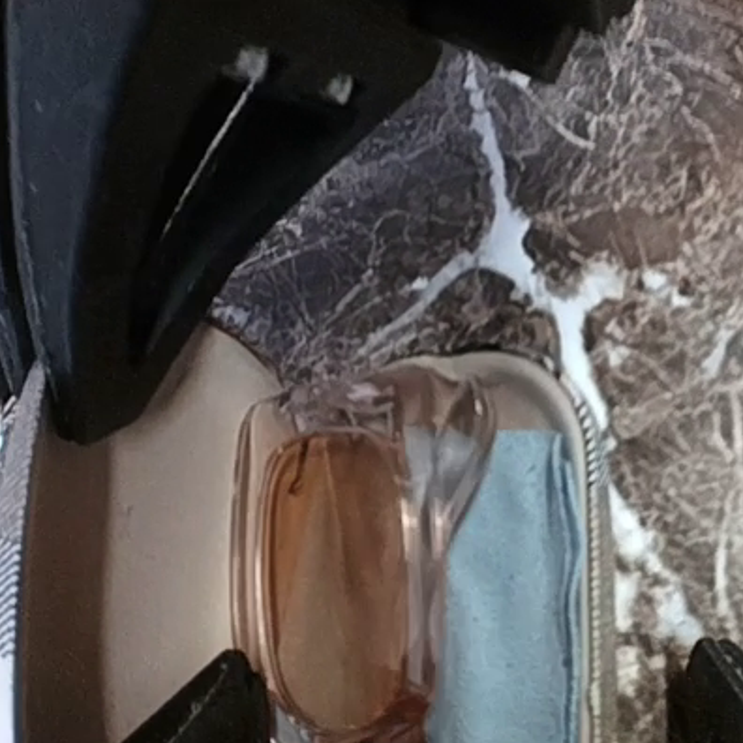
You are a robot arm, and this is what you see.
Query: How far away from the fingertips is the light blue cloth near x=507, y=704? Use centimeters. Round it. Just the number.
Result: 1
